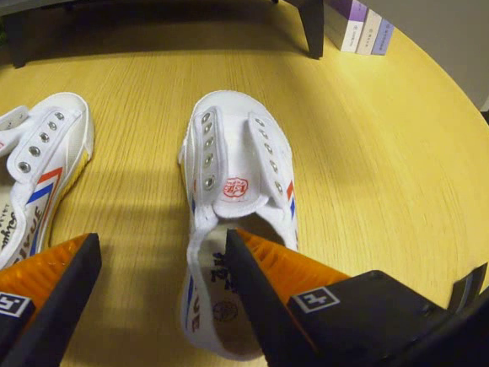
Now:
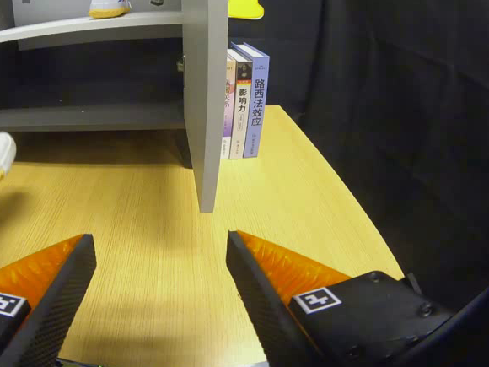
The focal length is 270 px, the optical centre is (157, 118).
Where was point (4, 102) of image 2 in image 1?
out of view
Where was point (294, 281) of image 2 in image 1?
on the gripper
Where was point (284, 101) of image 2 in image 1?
hidden
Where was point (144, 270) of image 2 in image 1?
[312, 221]
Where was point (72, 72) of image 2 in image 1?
out of view
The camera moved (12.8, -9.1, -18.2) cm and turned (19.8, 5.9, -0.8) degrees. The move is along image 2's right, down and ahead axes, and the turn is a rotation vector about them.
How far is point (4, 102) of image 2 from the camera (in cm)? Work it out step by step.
In image 1: out of view, so can't triangulate
Depth by eye ≈ 63.2 cm
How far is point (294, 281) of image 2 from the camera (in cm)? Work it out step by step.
In image 1: it moves with the camera, so can't triangulate
Depth by eye ≈ 7.9 cm
